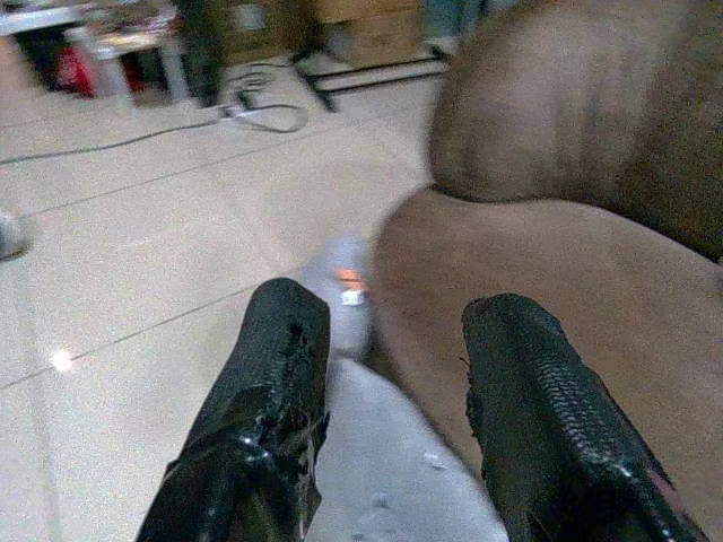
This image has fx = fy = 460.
range to pixel (541, 401)	6cm
pixel (540, 108) ↔ pixel (541, 401) distance	73cm
range to pixel (19, 223)	126cm
viewer distance to pixel (343, 479)	54cm
distance from pixel (34, 267) to pixel (343, 479)	105cm
pixel (19, 223) to pixel (339, 297) straight line	111cm
deeper object, pixel (339, 297) vs pixel (34, 267)	pixel (34, 267)
distance camera to pixel (540, 108)	70cm
